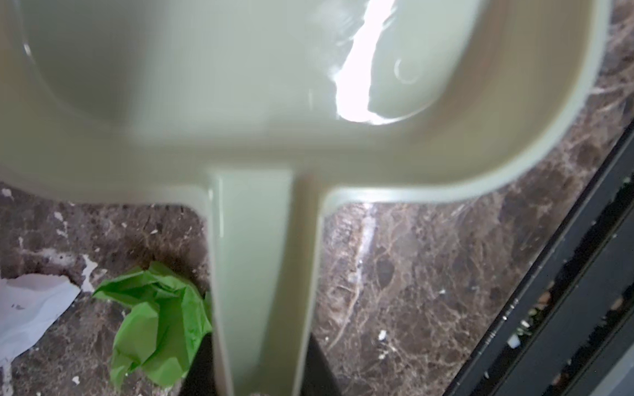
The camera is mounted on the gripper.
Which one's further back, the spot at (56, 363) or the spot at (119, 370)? spot at (56, 363)
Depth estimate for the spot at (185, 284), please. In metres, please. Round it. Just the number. 0.16
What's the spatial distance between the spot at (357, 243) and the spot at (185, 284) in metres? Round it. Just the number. 0.08
